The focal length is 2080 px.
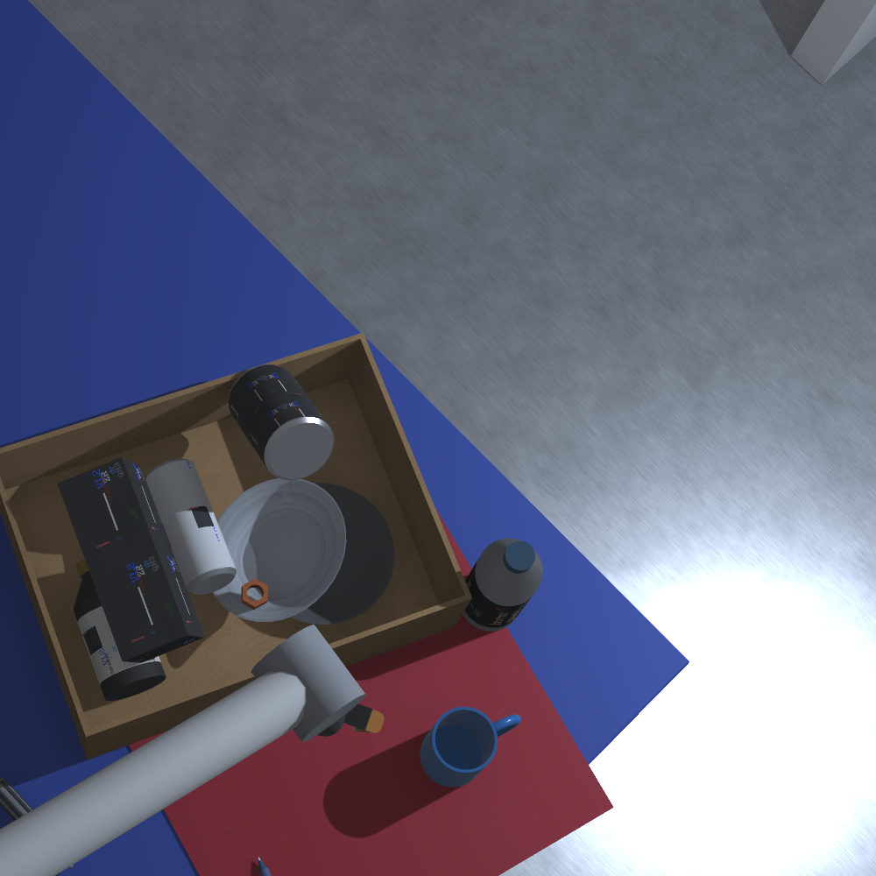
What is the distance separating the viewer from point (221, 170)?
312.7 centimetres

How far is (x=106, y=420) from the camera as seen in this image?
6.814ft

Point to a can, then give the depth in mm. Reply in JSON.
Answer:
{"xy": [191, 526], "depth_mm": 2087}

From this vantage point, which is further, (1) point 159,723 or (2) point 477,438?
(2) point 477,438

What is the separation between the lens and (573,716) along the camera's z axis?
2172 millimetres

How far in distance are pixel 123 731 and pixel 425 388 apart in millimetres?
1139

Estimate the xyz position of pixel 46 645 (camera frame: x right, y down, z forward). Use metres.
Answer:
(-0.395, 0.209, 2.106)

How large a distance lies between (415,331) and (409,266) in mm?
105

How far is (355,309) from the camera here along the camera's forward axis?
121.46 inches

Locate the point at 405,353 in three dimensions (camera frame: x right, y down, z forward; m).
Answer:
(-0.048, -0.125, 3.074)

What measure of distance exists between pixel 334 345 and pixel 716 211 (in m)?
1.246

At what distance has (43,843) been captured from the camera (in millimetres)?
1414

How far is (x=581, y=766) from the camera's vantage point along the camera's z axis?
2.153m

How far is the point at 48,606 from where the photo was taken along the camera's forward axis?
6.961ft

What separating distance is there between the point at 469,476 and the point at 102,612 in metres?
0.428

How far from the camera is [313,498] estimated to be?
6.976 feet

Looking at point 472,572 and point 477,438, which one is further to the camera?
point 477,438

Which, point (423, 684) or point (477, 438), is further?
point (477, 438)
